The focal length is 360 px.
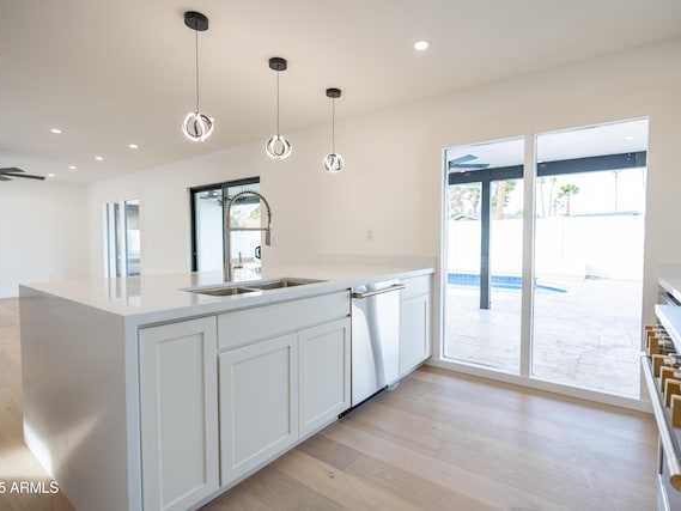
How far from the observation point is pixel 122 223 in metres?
7.60

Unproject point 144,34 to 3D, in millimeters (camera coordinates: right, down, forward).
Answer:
(-1196, -1355, 2262)

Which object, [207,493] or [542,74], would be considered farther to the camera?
[542,74]

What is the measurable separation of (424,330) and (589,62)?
2365mm

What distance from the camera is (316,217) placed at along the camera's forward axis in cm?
411

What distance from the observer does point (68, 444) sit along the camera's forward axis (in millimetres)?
1646

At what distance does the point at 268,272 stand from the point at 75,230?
24.9ft

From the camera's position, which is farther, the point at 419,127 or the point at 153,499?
the point at 419,127

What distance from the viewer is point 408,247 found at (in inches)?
133

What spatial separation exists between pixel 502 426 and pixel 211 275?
2110mm

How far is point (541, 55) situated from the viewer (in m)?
2.46

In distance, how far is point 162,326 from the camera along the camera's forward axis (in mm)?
1329

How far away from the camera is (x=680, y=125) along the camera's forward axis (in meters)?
2.19

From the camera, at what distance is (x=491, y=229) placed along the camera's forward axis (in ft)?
10.4

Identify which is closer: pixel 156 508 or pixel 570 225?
pixel 156 508

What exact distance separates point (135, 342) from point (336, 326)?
1.14 m

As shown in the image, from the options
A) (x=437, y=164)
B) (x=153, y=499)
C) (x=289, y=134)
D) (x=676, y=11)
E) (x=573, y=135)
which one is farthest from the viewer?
(x=289, y=134)

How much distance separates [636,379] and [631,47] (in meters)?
2.30

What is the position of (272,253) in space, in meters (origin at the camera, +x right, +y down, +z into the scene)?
(-0.86, -0.03, 4.63)

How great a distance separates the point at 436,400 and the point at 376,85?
2.53 m

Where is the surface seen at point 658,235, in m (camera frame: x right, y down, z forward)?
(2.09, -0.13, 2.28)

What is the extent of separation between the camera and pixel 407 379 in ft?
9.84

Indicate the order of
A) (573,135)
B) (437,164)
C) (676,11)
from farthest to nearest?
(437,164) → (573,135) → (676,11)
